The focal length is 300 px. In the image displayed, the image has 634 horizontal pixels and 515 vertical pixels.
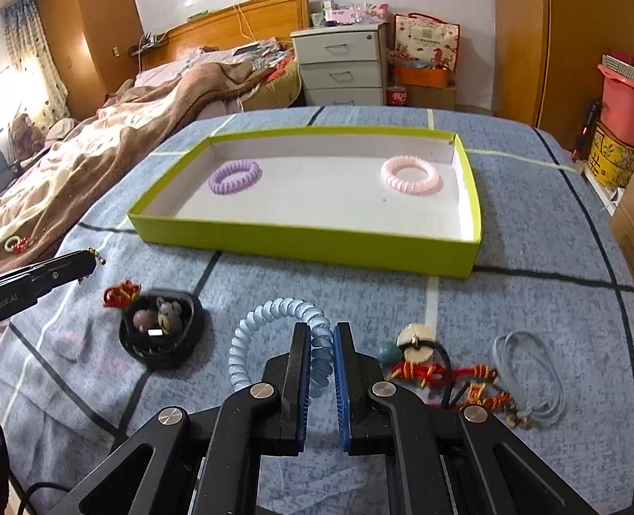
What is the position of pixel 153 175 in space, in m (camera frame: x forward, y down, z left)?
(0.342, -0.109, 0.217)

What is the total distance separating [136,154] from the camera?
2.017 ft

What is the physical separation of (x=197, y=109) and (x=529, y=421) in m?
0.912

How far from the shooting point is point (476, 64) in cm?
122.3

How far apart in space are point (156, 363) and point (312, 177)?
20.1 centimetres

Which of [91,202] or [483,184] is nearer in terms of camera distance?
[483,184]

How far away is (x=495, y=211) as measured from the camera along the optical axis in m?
0.206

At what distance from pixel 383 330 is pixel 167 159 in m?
0.377

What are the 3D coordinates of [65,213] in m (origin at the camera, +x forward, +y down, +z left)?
(0.461, -0.096, 0.541)

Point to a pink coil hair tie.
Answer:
(410, 175)

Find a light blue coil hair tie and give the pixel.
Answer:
(272,339)

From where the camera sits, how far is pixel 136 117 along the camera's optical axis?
0.906 meters

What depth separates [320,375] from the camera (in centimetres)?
11.3

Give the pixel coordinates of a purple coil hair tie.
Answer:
(235, 177)

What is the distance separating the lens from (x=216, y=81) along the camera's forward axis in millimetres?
851

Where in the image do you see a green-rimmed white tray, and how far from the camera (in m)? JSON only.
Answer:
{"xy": [300, 245], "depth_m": 0.184}

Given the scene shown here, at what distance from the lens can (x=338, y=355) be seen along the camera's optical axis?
94 millimetres

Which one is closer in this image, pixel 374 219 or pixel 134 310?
pixel 134 310

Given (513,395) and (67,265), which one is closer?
(513,395)

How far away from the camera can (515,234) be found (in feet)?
0.608

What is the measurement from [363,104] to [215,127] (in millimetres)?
1047
